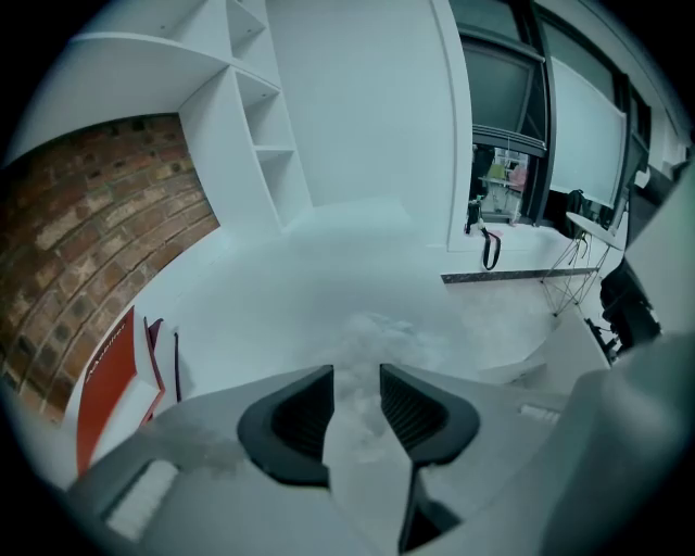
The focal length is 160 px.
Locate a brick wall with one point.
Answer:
(88, 240)

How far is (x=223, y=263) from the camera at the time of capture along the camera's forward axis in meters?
0.379

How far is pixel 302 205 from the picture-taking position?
0.642 meters

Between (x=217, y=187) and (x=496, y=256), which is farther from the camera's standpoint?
(x=496, y=256)

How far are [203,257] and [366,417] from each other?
1.767 ft

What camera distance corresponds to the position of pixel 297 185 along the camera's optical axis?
58.8cm

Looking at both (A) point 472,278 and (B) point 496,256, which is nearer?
(B) point 496,256

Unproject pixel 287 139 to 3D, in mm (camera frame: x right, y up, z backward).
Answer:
(-241, 524, -471)

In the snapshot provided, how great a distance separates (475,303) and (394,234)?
1.127 meters

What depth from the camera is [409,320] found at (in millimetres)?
167

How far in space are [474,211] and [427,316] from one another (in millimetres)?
1164

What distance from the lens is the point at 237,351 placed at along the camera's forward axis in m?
0.169

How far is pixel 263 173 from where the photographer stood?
551 millimetres

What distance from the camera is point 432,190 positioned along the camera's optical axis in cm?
81.2

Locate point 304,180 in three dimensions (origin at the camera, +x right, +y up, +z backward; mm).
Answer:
(-196, 410, -595)

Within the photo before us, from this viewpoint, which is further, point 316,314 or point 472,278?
point 472,278

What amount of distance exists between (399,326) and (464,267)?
1263 mm

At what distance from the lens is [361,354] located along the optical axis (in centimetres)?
14.9
